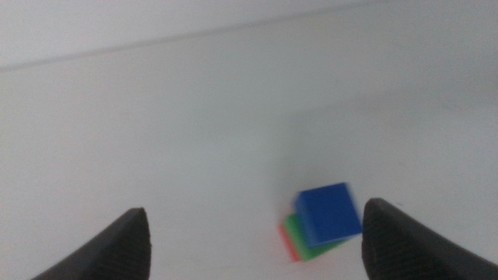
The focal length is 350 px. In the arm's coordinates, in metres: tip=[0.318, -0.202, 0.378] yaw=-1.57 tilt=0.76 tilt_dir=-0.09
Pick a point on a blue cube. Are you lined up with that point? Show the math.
Blue cube: pixel (329, 211)
Spot straight below the gripper: (231, 273)
Gap right in the image ≈ 0.087 m
Gap up in the image ≈ 0.047 m
Image right, in the arm's axes = (cos(yaw), sin(yaw)) = (cos(-1.57), sin(-1.57)) = (0.001, -1.000)
Image up, in the arm's axes = (-sin(yaw), cos(yaw)) = (1.000, 0.001)
Move = gap right · image right + gap up · image up = 0.087 · (0.001, -1.000) + 0.047 · (1.000, 0.001) = (0.047, -0.087) m
Goal = tip + move = (0.318, -0.202) + (0.047, -0.087) = (0.365, -0.289) m
Distance to move = √(0.047² + (-0.087)²) = 0.099 m
Lined up (within 0.02 m)? 0.099 ≥ 0.02, so no
